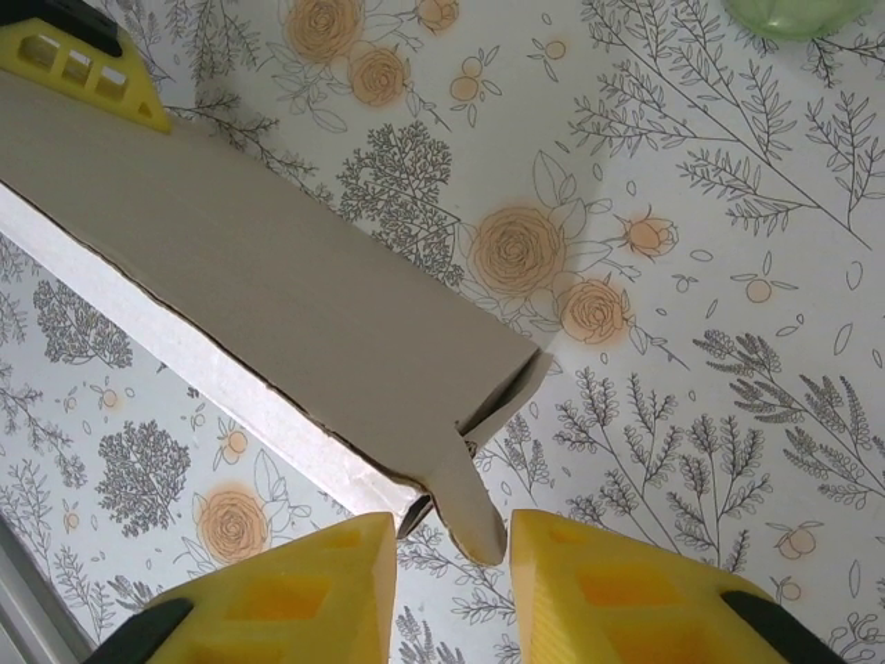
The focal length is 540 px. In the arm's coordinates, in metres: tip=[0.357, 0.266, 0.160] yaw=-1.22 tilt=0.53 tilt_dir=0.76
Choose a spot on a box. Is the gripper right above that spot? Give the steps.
Box: pixel (351, 360)
Going straight down, the gripper lands at: (459, 528)
Error right in the picture ≈ -0.026 m
Error up in the picture ≈ 0.031 m
Picture right, in the arm's axes = (cos(yaw), sin(yaw)) = (cos(-1.22), sin(-1.22)) = (0.344, -0.939)
Picture up, in the arm's axes = (-sin(yaw), cos(yaw)) = (0.939, 0.344)
Move = error right * picture right + error up * picture up = -0.026 * (0.344, -0.939) + 0.031 * (0.939, 0.344) = (0.020, 0.035) m
Target = tip + move = (0.357, 0.266) + (0.020, 0.035) = (0.377, 0.301) m
Length of the move = sqrt(0.020^2 + 0.035^2) = 0.040 m
Lined up (within 0.02 m)? 0.040 >= 0.02, so no
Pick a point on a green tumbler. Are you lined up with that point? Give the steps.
Green tumbler: pixel (812, 21)
Going straight down, the gripper lands at: (459, 528)
Error right in the picture ≈ 0.108 m
Error up in the picture ≈ 0.148 m
Picture right, in the arm's axes = (cos(yaw), sin(yaw)) = (cos(-1.22), sin(-1.22)) = (0.344, -0.939)
Picture up, in the arm's axes = (-sin(yaw), cos(yaw)) = (0.939, 0.344)
Move = error right * picture right + error up * picture up = 0.108 * (0.344, -0.939) + 0.148 * (0.939, 0.344) = (0.176, -0.050) m
Target = tip + move = (0.357, 0.266) + (0.176, -0.050) = (0.533, 0.216) m
Length of the move = sqrt(0.176^2 + (-0.050)^2) = 0.183 m
Lined up (within 0.02 m)? 0.183 >= 0.02, so no
